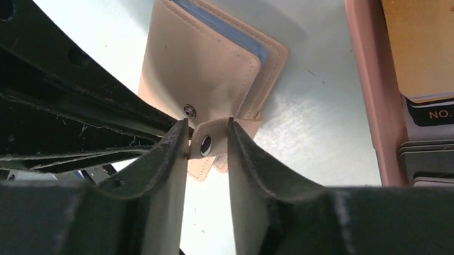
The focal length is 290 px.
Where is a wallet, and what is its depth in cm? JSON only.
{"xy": [204, 65], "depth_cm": 14.6}
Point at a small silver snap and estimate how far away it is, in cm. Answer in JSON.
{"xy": [190, 110], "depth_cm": 16.1}
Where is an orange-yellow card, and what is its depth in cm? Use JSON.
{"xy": [435, 11], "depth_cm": 9.4}
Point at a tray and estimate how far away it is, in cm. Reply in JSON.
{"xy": [364, 65], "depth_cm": 8.8}
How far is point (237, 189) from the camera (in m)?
0.104
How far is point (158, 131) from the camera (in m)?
0.146
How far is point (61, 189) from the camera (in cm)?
3.3
